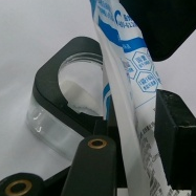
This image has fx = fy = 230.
The camera is separated from the point at 162,57 by 18.9 cm.
The point at 71,112 lies at a distance from the point at 48,63 of about 4.1 cm.
The z-distance from the camera to the point at 129,3 is 17.9 cm.
Of the two, the point at 71,112 and the point at 43,4, the one nearest the camera is the point at 71,112.
The distance between the lens and the point at 48,63 is 17.1 cm.
The z-distance from the camera to the point at 3,31 is 26.8 cm.
From where the picture was taken, the point at 192,182 is about 7.3 cm away.
